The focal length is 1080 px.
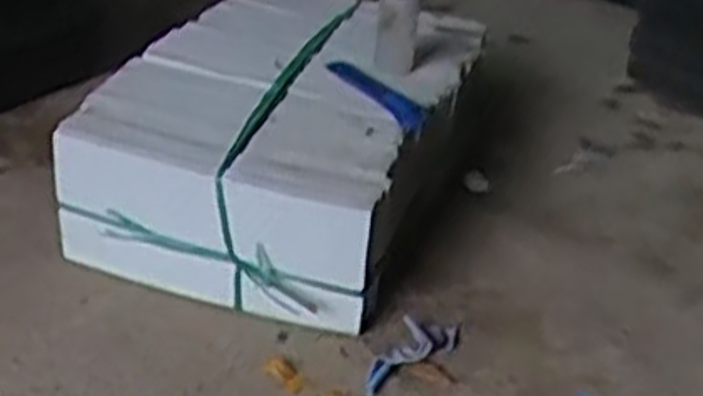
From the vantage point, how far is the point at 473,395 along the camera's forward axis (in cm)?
85.2

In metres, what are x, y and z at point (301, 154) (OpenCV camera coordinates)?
(-0.041, -0.036, 0.886)

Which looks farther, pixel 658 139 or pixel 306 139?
pixel 658 139

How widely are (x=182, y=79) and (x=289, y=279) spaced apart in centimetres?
23.5

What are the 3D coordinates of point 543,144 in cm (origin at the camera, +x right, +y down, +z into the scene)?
(23.2, -6.5, 129.6)

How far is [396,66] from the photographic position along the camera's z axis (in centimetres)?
104.2

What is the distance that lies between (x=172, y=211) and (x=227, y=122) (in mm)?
97

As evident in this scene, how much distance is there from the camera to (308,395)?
842 millimetres

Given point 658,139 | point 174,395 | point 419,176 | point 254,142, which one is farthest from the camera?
point 658,139

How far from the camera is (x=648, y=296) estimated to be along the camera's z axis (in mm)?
968

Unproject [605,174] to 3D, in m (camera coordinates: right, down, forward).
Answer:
(0.292, -0.027, 1.230)

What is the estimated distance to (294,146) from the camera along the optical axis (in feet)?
2.936

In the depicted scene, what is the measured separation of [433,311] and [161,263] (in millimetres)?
234

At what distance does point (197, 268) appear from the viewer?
90.0 centimetres

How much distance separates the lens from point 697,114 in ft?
4.606

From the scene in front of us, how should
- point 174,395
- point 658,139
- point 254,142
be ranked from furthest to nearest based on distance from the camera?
point 658,139 → point 254,142 → point 174,395

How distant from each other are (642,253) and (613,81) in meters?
0.494

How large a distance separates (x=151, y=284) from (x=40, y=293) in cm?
9.0

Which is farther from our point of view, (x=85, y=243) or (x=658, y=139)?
(x=658, y=139)

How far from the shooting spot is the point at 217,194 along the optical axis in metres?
0.855

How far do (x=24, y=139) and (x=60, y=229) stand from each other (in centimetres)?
22.5

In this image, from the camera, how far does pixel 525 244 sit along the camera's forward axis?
1.056 metres
